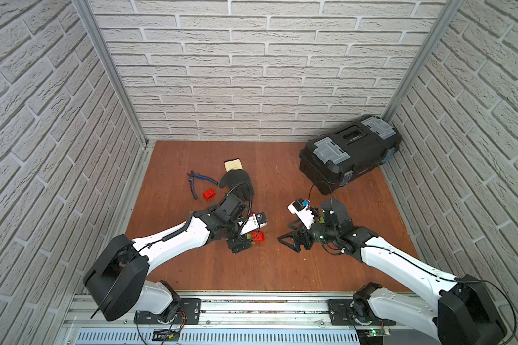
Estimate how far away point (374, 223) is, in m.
0.962
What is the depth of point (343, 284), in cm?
81.6
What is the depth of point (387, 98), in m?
1.083
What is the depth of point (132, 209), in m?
0.998
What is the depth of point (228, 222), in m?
0.709
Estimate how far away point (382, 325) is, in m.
0.730
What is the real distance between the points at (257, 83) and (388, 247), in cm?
76.7
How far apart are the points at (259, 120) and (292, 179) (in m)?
0.332
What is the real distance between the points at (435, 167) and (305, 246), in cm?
57.4
